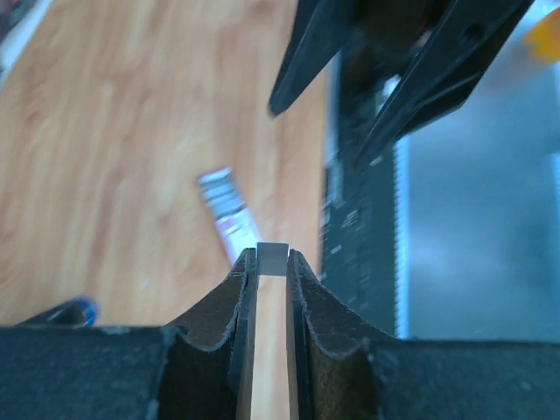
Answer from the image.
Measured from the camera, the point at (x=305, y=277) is 11 cm away.
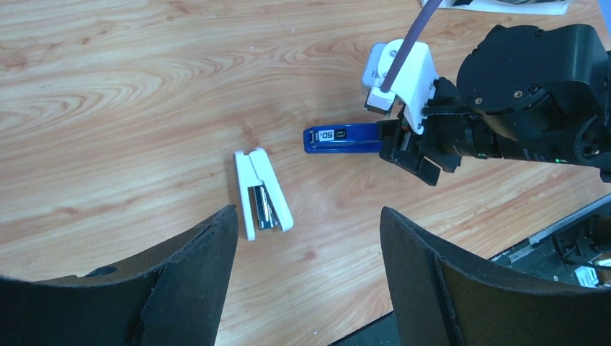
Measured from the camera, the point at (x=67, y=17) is 35 cm away.
